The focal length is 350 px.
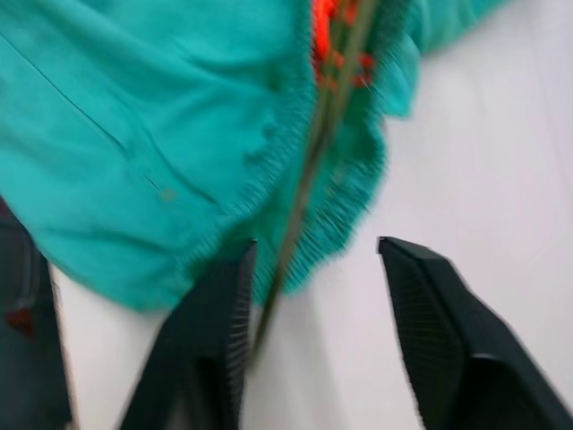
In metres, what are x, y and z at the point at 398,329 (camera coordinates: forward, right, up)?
(0.088, 0.029, -0.029)

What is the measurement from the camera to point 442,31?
0.780ft

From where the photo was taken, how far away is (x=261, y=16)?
6.33 inches

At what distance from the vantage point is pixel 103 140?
14.4cm

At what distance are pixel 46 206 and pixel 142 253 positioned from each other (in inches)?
1.57

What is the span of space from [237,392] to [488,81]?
0.996 ft

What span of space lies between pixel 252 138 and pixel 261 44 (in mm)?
43

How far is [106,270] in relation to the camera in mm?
141

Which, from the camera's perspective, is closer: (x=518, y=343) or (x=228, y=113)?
(x=518, y=343)

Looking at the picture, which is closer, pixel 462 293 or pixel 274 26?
pixel 462 293

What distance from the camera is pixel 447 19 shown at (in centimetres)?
24.2

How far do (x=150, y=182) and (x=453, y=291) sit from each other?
12.3 cm

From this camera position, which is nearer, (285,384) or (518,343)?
(518,343)

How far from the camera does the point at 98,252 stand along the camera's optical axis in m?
0.141

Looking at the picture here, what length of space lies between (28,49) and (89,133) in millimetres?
36

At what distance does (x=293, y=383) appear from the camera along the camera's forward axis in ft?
0.628

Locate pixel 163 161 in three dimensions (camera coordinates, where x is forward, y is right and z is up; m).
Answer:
(0.152, -0.051, 0.023)

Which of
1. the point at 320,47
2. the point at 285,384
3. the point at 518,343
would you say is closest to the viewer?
the point at 518,343

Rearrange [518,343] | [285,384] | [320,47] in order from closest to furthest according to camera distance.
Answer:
[518,343] < [320,47] < [285,384]

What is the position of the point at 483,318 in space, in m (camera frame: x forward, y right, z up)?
(0.064, 0.037, -0.019)

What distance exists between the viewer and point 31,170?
13.2cm

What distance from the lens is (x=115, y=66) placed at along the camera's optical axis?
0.143 meters

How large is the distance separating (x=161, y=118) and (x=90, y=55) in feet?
0.117
